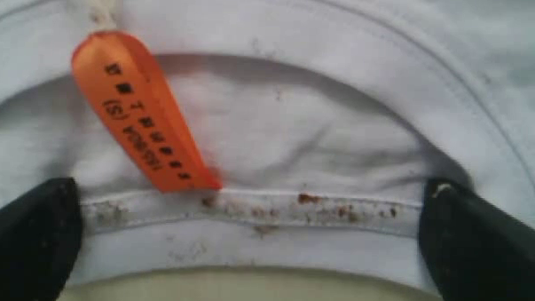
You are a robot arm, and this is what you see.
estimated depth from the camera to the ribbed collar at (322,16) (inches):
4.1
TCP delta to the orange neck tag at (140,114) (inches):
1.0 to the left, 1.3 up, 0.3 back
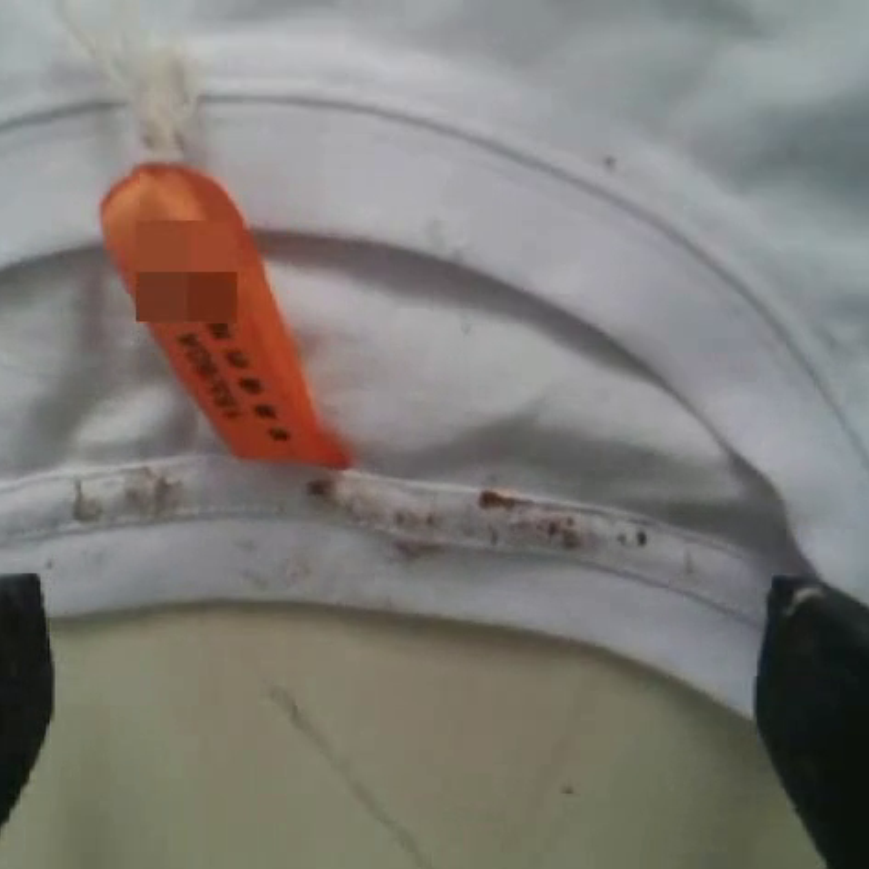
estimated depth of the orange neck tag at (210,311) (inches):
5.0
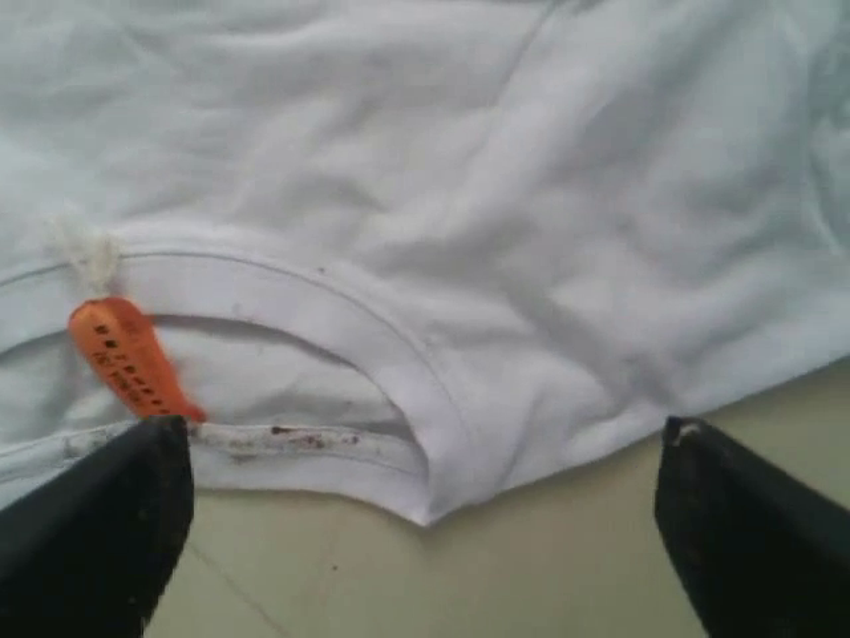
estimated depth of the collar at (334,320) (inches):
8.3
